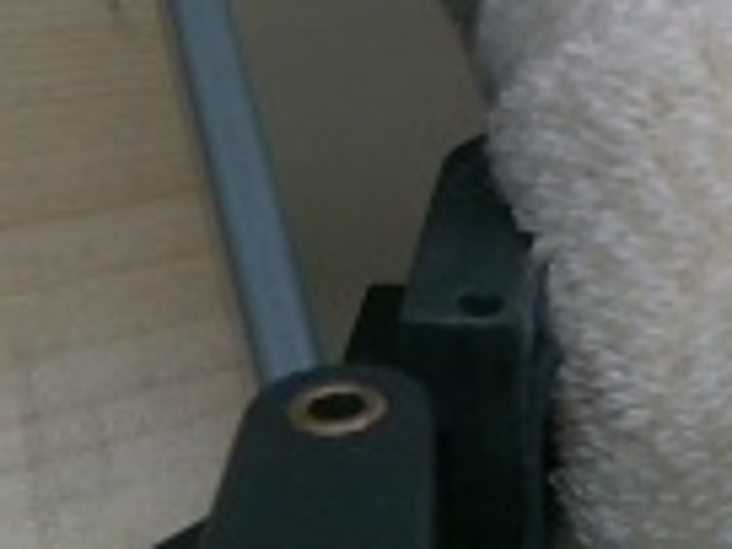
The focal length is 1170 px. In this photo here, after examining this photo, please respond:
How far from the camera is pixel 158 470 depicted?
0.571ft

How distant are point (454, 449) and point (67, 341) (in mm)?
113

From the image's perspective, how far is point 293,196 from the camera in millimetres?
191

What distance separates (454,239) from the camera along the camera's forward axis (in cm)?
8.7

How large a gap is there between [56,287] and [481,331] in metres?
0.12

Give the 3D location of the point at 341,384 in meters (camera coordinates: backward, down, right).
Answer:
(-0.075, 0.007, -0.001)

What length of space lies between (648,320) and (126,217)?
0.401 ft

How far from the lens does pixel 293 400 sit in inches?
2.90

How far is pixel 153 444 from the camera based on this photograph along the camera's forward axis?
0.576 ft

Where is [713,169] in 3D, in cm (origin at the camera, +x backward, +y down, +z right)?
(-8.1, -0.7, 2.5)

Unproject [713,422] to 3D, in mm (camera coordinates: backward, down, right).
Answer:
(-83, 11, 25)

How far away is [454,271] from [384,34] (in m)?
0.13

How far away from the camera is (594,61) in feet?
0.26

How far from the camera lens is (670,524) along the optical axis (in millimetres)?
85

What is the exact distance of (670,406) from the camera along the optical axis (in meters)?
0.08

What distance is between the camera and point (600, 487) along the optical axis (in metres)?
0.09
